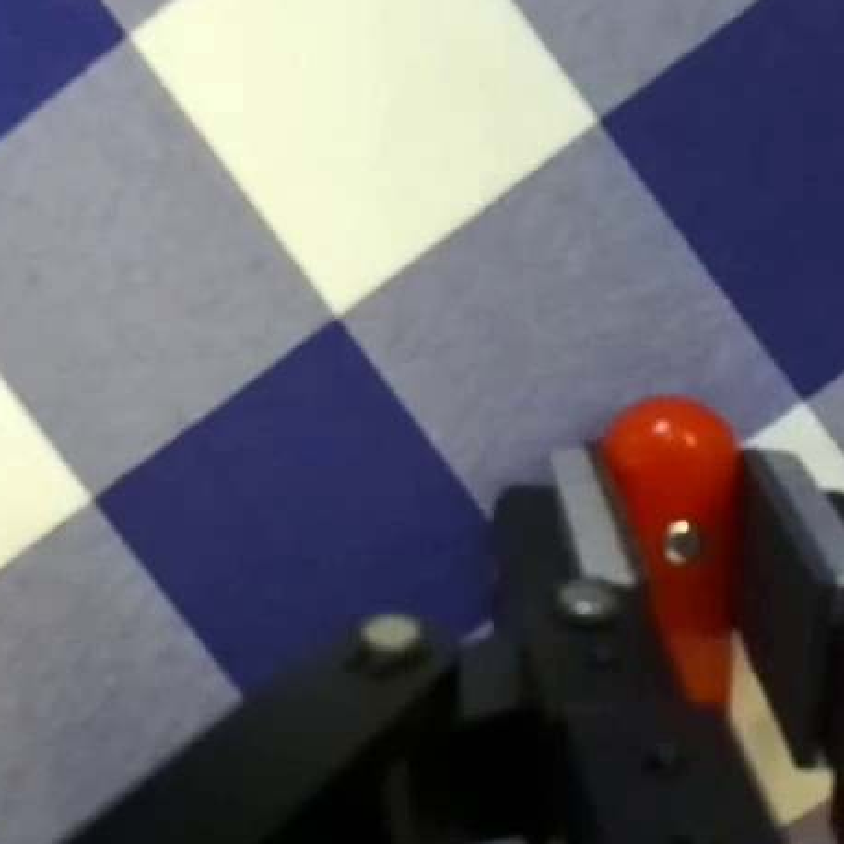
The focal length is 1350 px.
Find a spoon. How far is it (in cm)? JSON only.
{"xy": [671, 468], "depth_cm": 16.1}
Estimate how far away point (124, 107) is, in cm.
16.9
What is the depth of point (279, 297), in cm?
17.0
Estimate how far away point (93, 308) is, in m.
0.172
